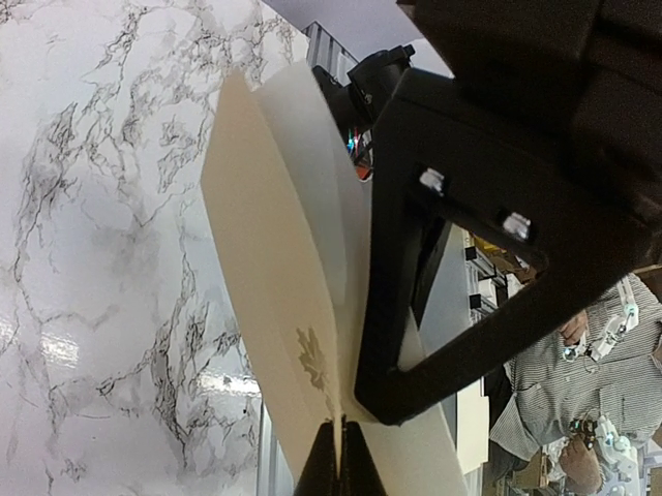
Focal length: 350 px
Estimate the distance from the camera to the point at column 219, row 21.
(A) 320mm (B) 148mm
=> (A) 320mm
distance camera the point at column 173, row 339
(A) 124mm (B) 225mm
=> (B) 225mm
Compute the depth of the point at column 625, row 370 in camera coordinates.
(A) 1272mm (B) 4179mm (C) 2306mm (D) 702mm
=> (D) 702mm
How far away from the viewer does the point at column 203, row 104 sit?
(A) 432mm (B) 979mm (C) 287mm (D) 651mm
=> (C) 287mm
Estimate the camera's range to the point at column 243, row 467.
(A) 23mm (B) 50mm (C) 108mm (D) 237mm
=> (D) 237mm
